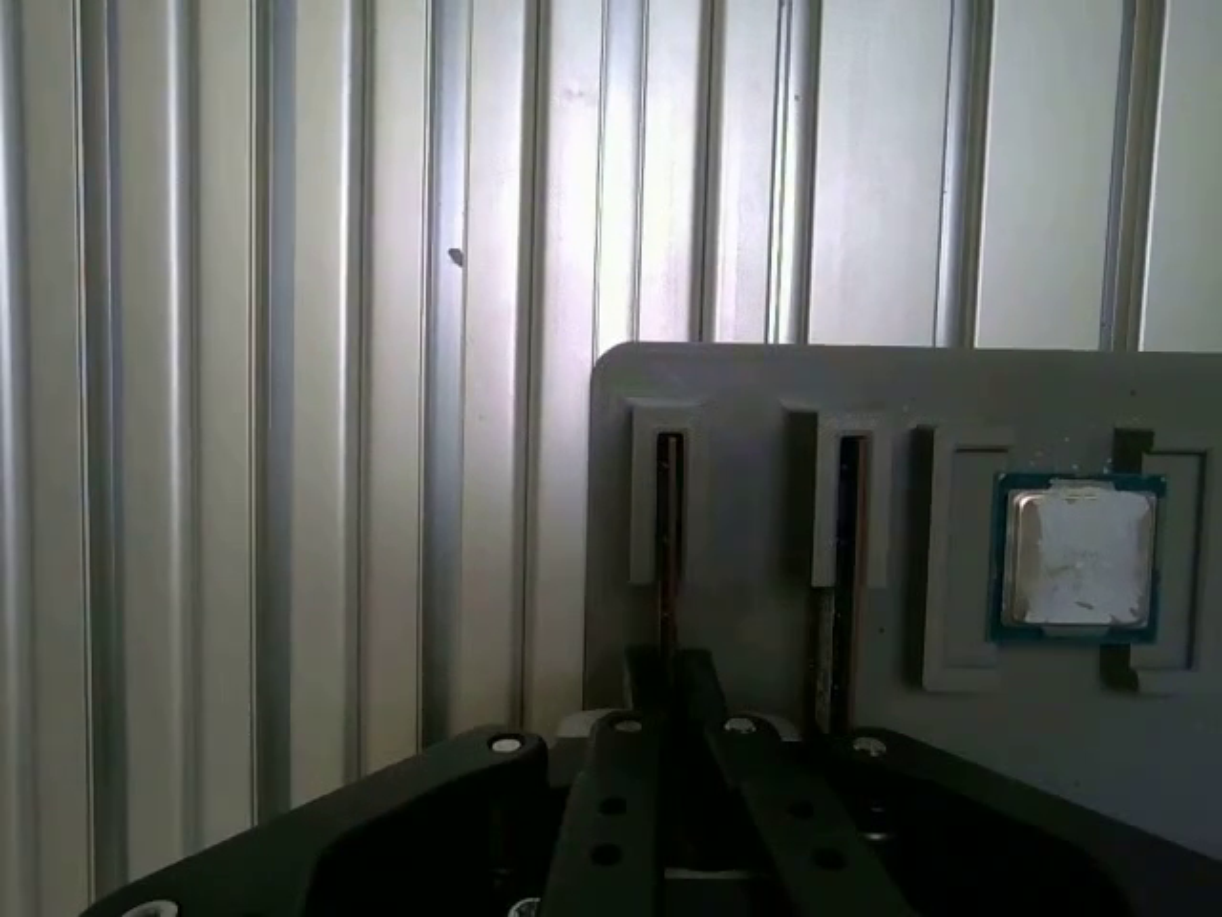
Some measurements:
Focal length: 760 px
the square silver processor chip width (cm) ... 3.1
